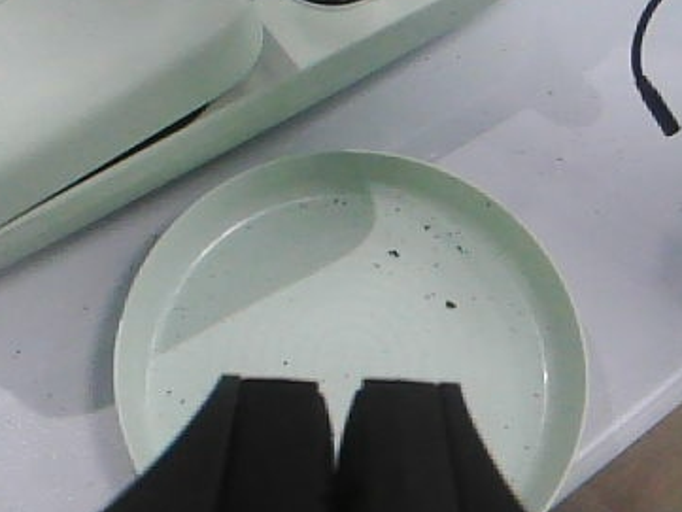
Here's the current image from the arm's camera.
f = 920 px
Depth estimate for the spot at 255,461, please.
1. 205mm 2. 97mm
2. 97mm
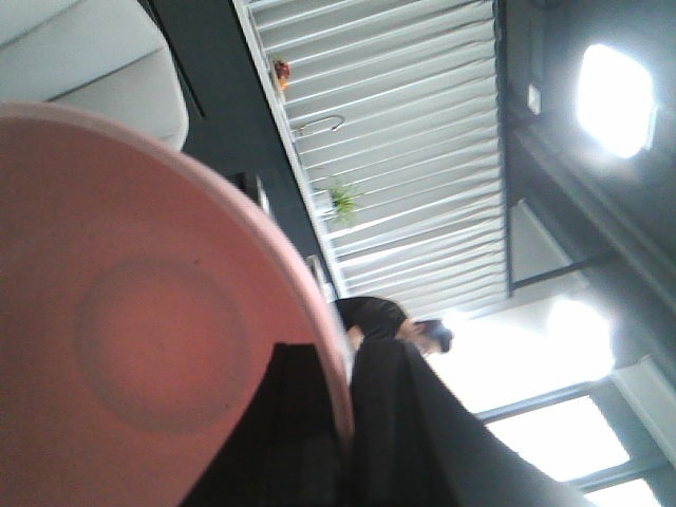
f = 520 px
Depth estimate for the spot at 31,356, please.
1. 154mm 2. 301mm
1. 154mm
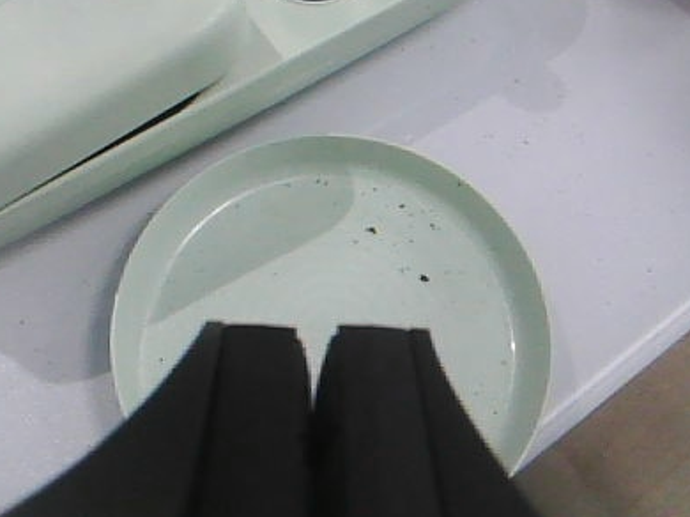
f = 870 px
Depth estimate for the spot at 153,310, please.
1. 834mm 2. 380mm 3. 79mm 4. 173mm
2. 380mm
